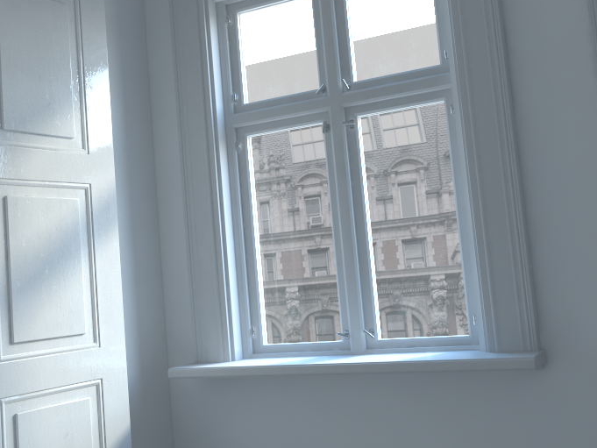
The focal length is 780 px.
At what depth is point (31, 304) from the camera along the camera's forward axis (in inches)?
104

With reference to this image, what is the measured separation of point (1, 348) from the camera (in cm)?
253

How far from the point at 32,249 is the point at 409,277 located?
1.41 meters

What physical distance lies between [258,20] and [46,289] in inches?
59.0

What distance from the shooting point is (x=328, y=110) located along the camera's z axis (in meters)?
3.20

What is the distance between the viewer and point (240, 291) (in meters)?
3.35

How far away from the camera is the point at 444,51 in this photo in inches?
118

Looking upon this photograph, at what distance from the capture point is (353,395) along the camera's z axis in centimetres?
308

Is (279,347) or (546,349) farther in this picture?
(279,347)

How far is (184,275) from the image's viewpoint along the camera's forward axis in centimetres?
344

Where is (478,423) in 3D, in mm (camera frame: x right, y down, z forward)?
(655, 727, 2862)

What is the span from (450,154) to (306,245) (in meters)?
0.71

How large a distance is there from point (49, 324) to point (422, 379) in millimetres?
1375

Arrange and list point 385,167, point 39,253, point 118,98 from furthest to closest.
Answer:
1. point 118,98
2. point 385,167
3. point 39,253

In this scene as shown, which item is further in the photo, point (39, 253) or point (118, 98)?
point (118, 98)

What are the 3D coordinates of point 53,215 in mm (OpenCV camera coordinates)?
(-870, -31, 2751)

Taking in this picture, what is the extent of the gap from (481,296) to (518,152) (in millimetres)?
541

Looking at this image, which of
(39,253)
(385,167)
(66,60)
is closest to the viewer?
(39,253)

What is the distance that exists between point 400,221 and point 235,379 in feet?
3.19

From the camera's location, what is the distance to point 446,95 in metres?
3.00

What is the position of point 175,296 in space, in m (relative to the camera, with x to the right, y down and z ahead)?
(-0.54, 0.32, 3.46)

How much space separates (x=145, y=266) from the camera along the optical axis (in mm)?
3395

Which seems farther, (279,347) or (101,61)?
(279,347)
